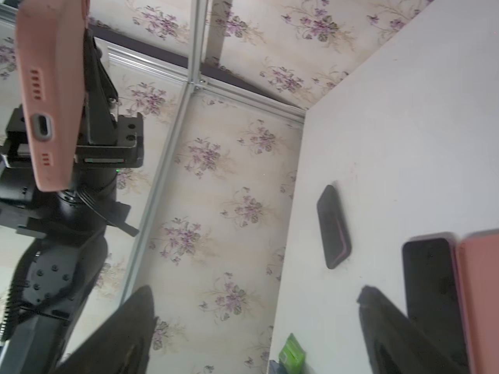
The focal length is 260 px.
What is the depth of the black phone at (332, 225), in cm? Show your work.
Actual size ≈ 15.0 cm
Opposite edges: (326, 186), (339, 263)
Apparent size = sqrt((339 - 326)^2 + (263 - 186)^2) = 78 px
Depth = focal length * actual size / apparent size = 260 * 15.0 / 78 = 50.0 cm
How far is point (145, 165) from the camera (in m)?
0.749
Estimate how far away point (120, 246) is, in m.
0.685
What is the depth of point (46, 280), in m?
0.276
